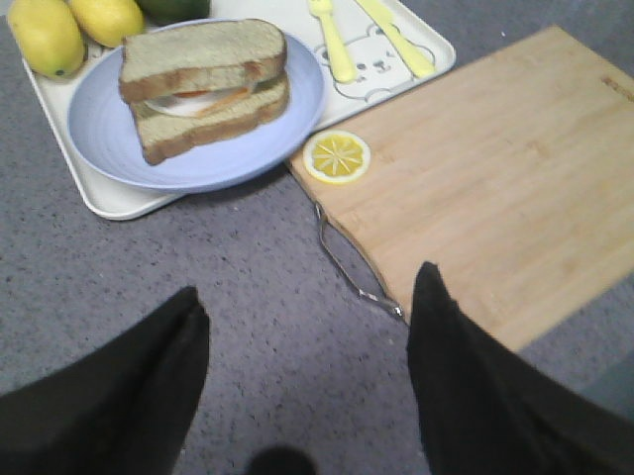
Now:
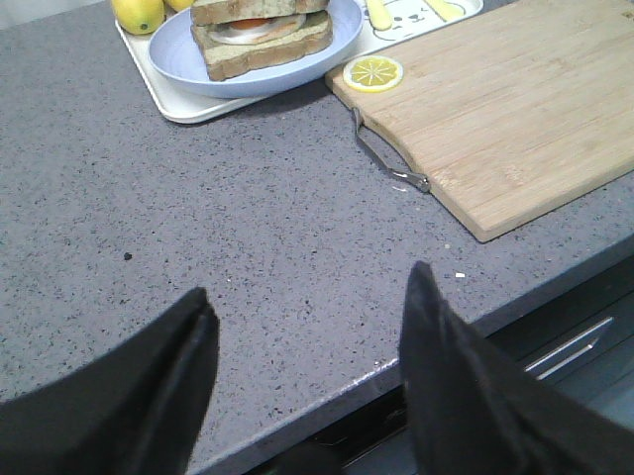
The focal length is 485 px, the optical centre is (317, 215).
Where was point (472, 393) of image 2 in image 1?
on the gripper
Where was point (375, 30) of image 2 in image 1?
[337, 82]
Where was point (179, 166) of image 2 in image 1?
[115, 282]
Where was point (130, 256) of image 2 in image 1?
hidden
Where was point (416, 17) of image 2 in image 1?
[382, 65]
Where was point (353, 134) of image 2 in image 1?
[316, 233]
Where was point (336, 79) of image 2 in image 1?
[295, 163]
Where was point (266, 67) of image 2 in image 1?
[214, 143]
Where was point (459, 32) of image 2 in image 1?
[427, 97]
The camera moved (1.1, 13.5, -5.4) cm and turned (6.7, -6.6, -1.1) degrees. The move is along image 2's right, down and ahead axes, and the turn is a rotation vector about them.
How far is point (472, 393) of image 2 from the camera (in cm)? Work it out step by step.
In image 1: it moves with the camera, so can't triangulate
Depth by eye: about 8.3 cm
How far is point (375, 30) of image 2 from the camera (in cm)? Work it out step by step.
In image 1: (337, 82)
Lens distortion: small
Without the rotation = (337, 82) rotated by (-6.7, 6.6, 1.1) degrees = (394, 141)
Disparity in y = 141 - 30 = 111 px
Pixels from centre = 141 - 215 = -74 px
Depth = (focal length * move down - pixels from centre * move ahead) / disparity = (485 * 13.5 - (-74) * (-5.4)) / 111 = (6547.5 - 399.6) / 111 = 6147.9 / 111 = 55.4 cm
